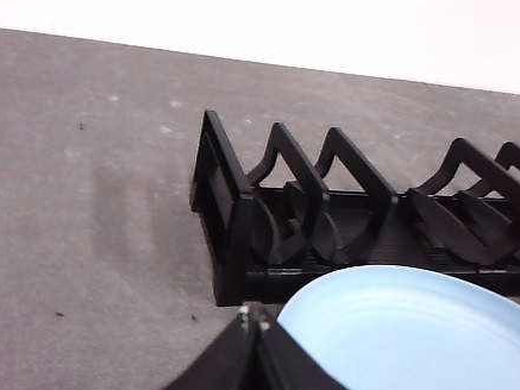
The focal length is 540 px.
### Does the TCP fall short of the light blue plate at <439, 352> after 10 centimetres along its heading? Reply YES or NO.
YES

### Should the end effector go left or right so it's aligned with the light blue plate at <439, 352>?
Right

### Would you say the end effector should go up or down, in its camera view, to point directly at the light blue plate at <439, 352>?
Down

### Project the fingertip-to-long black plate rack at <513, 239> vector onto the approach axis: how long is it?
~23.3 centimetres

